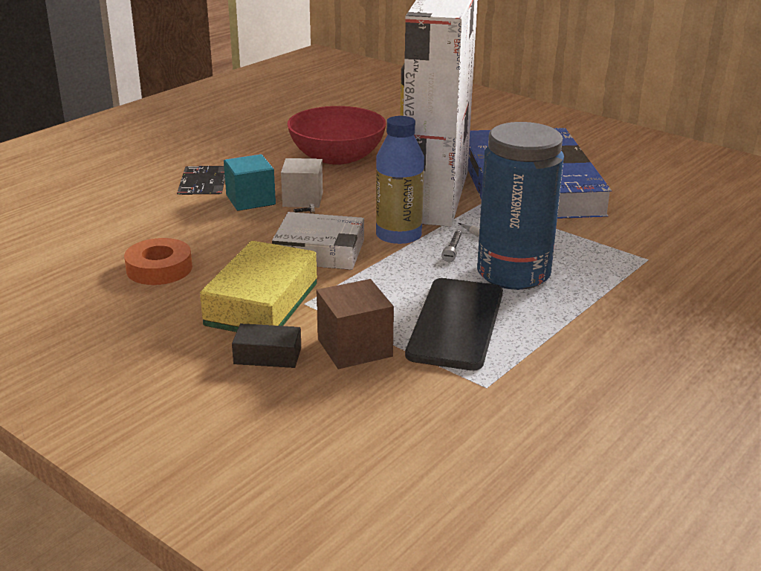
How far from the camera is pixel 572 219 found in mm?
1123

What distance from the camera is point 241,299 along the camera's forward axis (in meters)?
0.889

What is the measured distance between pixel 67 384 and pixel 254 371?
6.26 inches

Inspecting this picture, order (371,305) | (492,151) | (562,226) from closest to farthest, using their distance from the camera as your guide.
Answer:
(371,305)
(492,151)
(562,226)

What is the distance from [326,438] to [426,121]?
412 millimetres

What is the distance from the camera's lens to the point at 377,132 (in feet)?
4.030

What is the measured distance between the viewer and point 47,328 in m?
0.912

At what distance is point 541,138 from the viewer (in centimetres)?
92.2

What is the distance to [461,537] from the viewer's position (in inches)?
26.83

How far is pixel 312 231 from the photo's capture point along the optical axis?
102.9 cm

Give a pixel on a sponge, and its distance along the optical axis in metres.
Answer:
(258, 286), 0.909 metres

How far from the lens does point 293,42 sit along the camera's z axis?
405.4 cm

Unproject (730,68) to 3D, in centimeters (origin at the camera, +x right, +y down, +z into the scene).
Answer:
(45.6, -28.4, 127.5)

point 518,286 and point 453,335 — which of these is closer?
point 453,335

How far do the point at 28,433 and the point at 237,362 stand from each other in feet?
0.597

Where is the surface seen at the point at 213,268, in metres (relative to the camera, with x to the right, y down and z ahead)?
(-0.173, -0.018, 1.016)

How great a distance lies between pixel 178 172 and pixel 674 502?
76.2 centimetres

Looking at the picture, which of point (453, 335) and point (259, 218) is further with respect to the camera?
point (259, 218)

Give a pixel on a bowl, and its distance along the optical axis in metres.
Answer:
(337, 128), 1.315 metres
